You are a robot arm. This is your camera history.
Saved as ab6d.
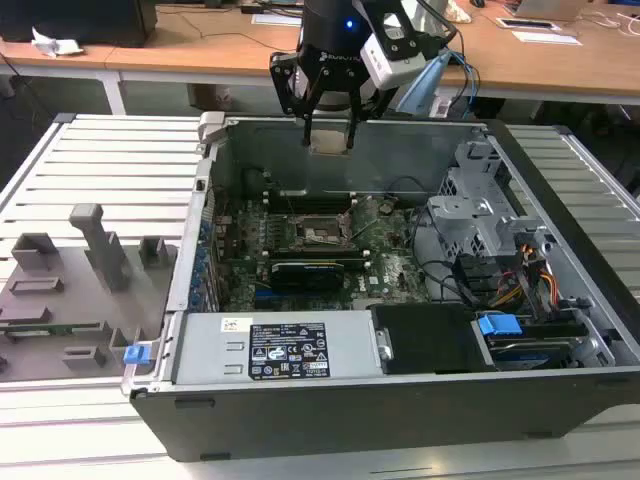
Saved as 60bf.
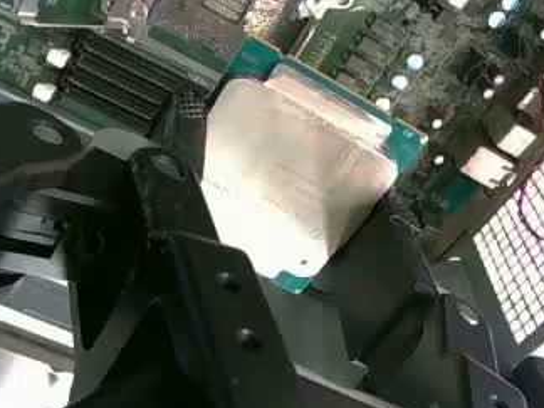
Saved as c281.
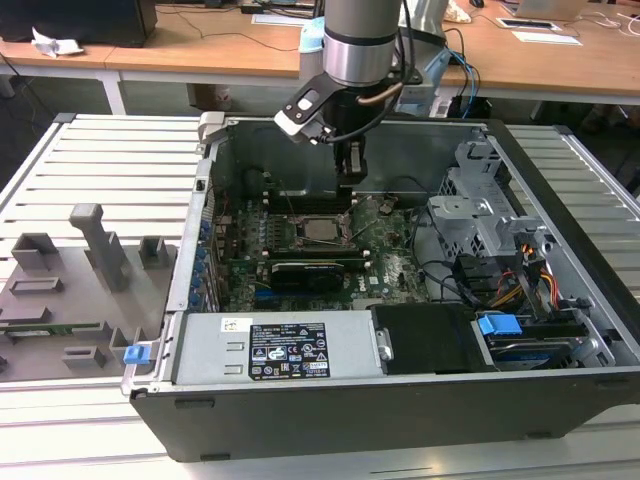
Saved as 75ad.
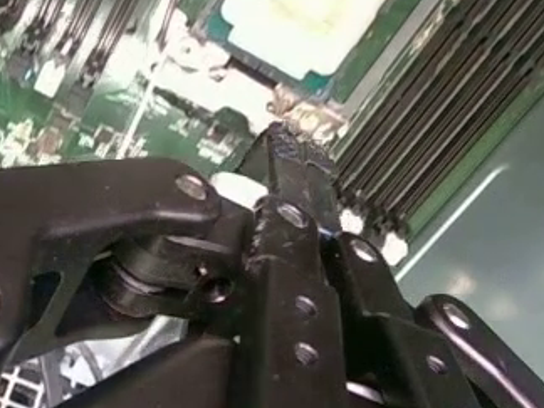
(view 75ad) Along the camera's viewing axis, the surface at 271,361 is 7.7 centimetres out.
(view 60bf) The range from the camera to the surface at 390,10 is 31.6 centimetres.
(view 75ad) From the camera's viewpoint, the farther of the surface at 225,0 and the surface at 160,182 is the surface at 225,0.
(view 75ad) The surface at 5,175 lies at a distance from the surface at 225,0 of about 13.2 centimetres.
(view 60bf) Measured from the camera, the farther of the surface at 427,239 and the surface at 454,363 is the surface at 427,239.
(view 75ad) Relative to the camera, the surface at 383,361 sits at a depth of 9.7 centimetres.
